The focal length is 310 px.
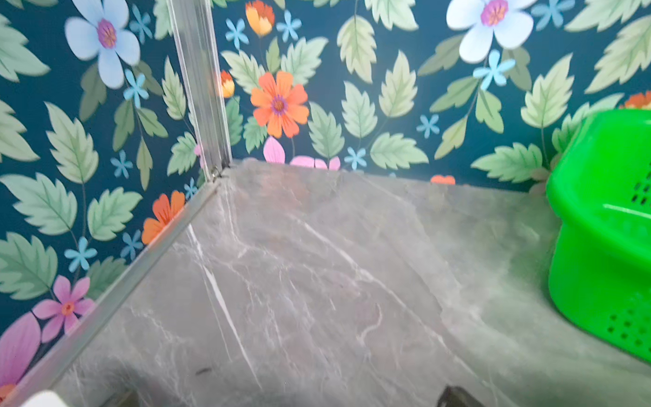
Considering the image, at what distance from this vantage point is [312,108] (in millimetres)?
455

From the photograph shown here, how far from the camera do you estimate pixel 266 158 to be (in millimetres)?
507

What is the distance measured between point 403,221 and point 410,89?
165 millimetres

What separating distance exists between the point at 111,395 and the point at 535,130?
0.507 m

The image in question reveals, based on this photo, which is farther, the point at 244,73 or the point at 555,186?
the point at 244,73

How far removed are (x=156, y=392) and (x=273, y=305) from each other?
10.6 cm

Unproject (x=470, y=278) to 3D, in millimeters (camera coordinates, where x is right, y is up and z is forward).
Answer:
(132, -66, 300)

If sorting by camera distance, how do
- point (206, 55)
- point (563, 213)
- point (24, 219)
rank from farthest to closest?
point (206, 55), point (24, 219), point (563, 213)

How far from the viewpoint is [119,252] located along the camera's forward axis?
33.7 centimetres

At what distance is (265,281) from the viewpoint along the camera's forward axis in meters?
0.288

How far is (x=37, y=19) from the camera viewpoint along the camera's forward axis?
0.804ft

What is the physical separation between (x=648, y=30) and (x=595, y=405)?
0.347 meters

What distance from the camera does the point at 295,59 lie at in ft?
1.397

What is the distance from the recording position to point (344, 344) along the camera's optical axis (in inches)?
9.41

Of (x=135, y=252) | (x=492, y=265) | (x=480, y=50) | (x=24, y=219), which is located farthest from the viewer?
(x=480, y=50)

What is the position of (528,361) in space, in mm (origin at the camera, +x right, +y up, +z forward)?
(148, -110, 237)

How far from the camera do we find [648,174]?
0.370m

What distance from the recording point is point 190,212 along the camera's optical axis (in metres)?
0.371

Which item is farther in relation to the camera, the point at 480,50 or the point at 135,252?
the point at 480,50

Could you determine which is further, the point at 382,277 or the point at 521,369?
the point at 382,277

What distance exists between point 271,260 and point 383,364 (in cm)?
13.9

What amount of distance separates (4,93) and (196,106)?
0.232 m

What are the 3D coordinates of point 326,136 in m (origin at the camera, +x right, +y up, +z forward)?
(-0.003, 0.092, 0.472)
